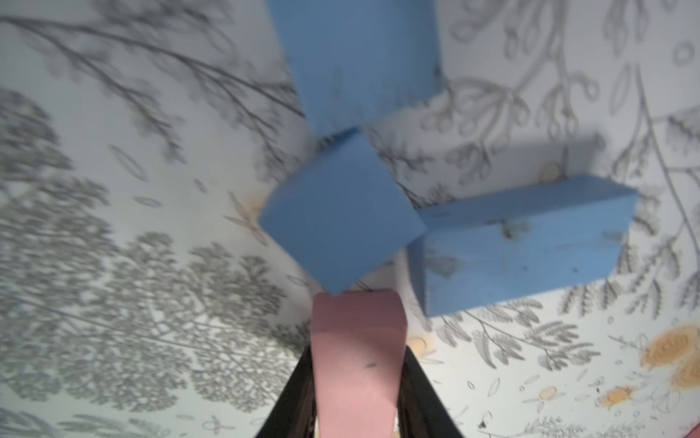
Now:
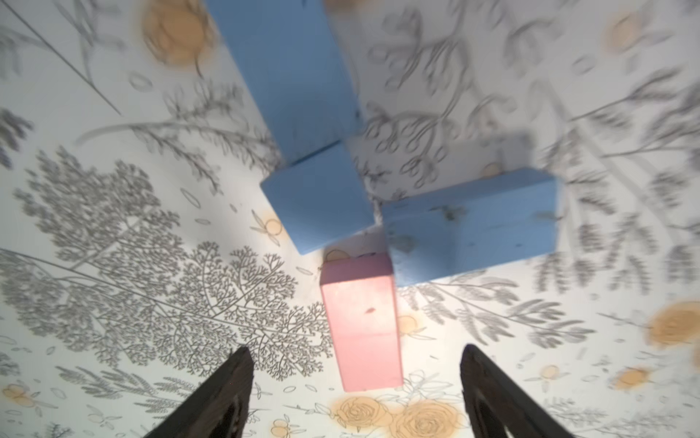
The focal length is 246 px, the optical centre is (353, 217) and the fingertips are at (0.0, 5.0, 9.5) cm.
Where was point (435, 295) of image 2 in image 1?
[453, 315]
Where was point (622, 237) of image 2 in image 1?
[654, 260]
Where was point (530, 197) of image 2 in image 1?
[603, 214]
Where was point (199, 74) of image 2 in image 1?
out of view
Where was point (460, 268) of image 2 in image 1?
[504, 295]
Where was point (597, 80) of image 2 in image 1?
[690, 77]
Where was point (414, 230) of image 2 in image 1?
[462, 249]
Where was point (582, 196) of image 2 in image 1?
[634, 214]
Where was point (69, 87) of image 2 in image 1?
out of view
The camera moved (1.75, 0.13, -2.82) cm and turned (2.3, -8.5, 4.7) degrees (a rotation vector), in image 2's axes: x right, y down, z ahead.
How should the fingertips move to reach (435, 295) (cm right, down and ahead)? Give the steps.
Match in image 1: (453, 315)
Lens distortion: small
Without the rotation = (453, 315) rotated by (-2.3, 8.5, -4.7) degrees = (510, 324)
Disparity in x = 510 − 435 = 75 px
Pixels from centre = 510 − 353 = 157 px
Depth = (focal length × move right − pixels from centre × move ahead) ÷ disparity = (246 × 1.75 − 157 × (-2.82)) ÷ 75 = (430.5 − (-442.74)) ÷ 75 = 873.24 ÷ 75 = 11.6 cm
Right of the camera ≈ 3.9 cm
Down from the camera ≈ 3.4 cm
Offset = (right, down, depth) − fingertips = (3.9, 3.4, 11.6) − (0.0, 5.0, 9.5) = (3.9, -1.6, 2.1) cm
Between the fingers? no
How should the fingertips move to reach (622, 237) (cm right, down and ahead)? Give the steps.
Match in image 1: (654, 260)
Lens distortion: small
Without the rotation = (654, 260) rotated by (-2.3, 8.5, -4.7) degrees = (773, 249)
Disparity in x = 773 − 622 = 151 px
Pixels from centre = 773 − 353 = 420 px
Depth = (focal length × move right − pixels from centre × move ahead) ÷ disparity = (246 × 1.75 − 420 × (-2.82)) ÷ 151 = (430.5 − (-1184.4)) ÷ 151 = 1614.9 ÷ 151 = 10.7 cm
Right of the camera = (x − centre x) × depth ÷ focal length = (622 − 353) × 10.7 ÷ 246 = 11.7 cm
Down from the camera = (y − centre y) × depth ÷ focal length = (237 − 217) × 10.7 ÷ 246 = 0.9 cm
Offset = (right, down, depth) − fingertips = (11.7, 0.9, 10.7) − (0.0, 5.0, 9.5) = (11.7, -4.1, 1.2) cm
Between the fingers? no
